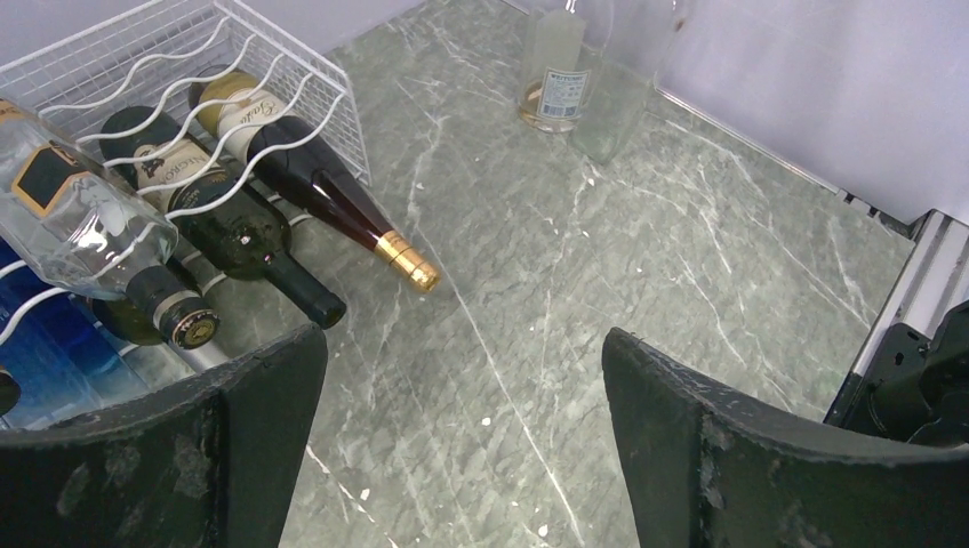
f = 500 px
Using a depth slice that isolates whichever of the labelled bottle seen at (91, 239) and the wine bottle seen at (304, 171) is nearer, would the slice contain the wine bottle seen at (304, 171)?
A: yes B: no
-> B
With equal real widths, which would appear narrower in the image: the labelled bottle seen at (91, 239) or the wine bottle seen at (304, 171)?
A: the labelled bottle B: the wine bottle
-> B
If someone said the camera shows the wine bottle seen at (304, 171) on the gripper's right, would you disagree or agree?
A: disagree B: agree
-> A
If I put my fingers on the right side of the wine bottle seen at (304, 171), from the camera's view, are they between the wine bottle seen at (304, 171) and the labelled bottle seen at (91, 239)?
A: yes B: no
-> B
